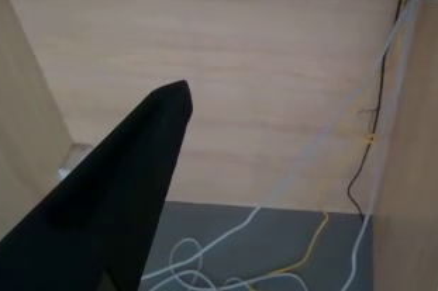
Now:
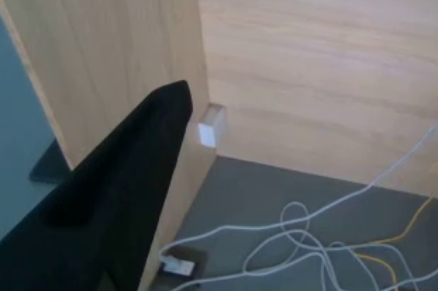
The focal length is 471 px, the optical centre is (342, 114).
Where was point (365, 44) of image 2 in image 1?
[221, 65]
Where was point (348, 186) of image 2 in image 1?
[242, 212]
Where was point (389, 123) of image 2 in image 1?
[270, 144]
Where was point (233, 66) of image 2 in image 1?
[83, 103]
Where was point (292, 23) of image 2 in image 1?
[134, 51]
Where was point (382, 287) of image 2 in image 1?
out of view
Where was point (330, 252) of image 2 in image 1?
out of view
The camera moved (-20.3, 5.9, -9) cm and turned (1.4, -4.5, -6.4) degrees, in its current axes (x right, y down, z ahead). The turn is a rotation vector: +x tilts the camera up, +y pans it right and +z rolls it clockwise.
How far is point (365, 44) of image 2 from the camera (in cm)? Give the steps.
Same point in image 1: (221, 65)
Lens distortion: small
Without the rotation = (221, 65) rotated by (-1.4, 4.5, 6.4) degrees = (265, 66)
Parallax in x = 265 - 365 = -100 px
Pixels from centre = 265 - 342 = -77 px
Depth = (focal length * move right - pixels from centre * move ahead) / parallax = (471 * (-20.3) - (-77) * (-9)) / (-100) = (-9561.3 - 693) / (-100) = -10254.3 / (-100) = 102.5 cm
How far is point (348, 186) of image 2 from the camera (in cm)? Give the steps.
Same point in image 1: (242, 212)
Lens distortion: small
Without the rotation = (242, 212) rotated by (-1.4, 4.5, 6.4) degrees = (269, 213)
Parallax in x = 269 - 348 = -79 px
Pixels from centre = 269 - 342 = -73 px
Depth = (focal length * move right - pixels from centre * move ahead) / parallax = (471 * (-20.3) - (-73) * (-9)) / (-79) = (-9561.3 - 657) / (-79) = -10218.3 / (-79) = 129.3 cm
